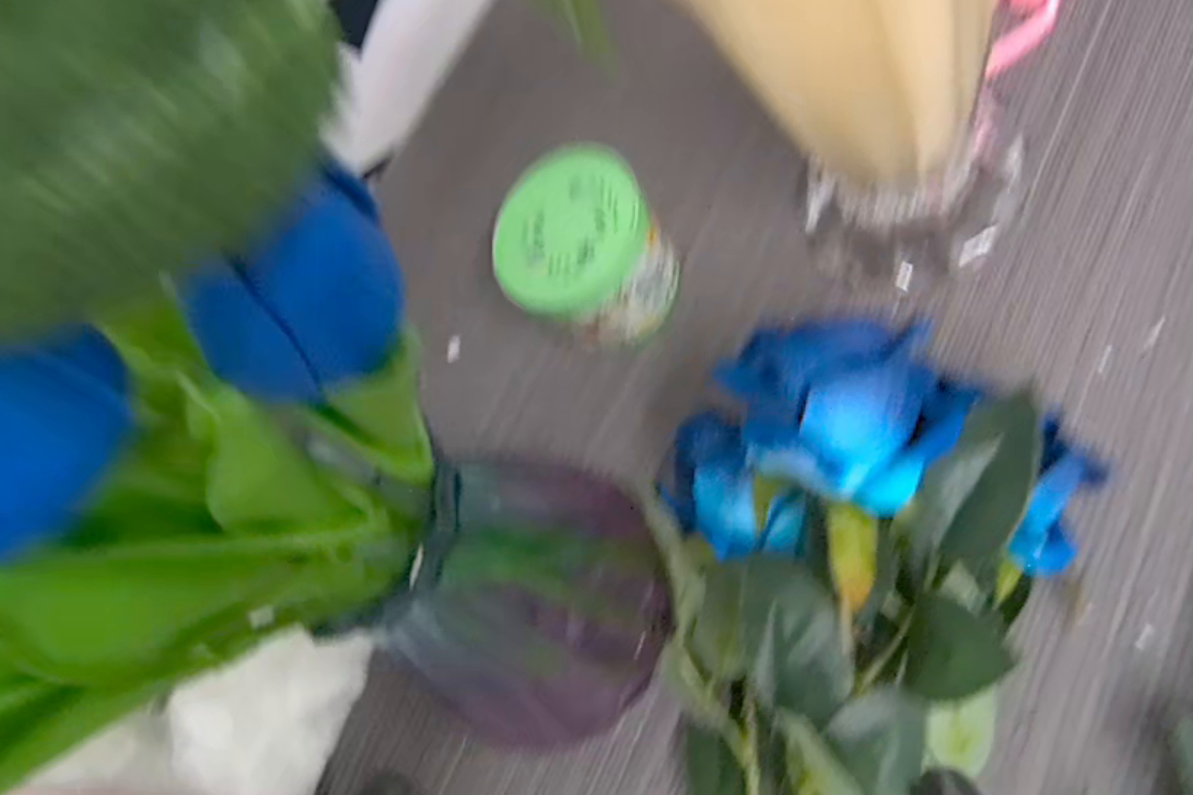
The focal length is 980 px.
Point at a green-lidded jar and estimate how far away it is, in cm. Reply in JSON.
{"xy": [579, 226], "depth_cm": 39.9}
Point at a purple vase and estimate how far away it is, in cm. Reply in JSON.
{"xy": [535, 604], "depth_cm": 30.4}
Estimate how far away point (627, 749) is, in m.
0.354
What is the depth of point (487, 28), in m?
0.561
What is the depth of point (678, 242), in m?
0.441
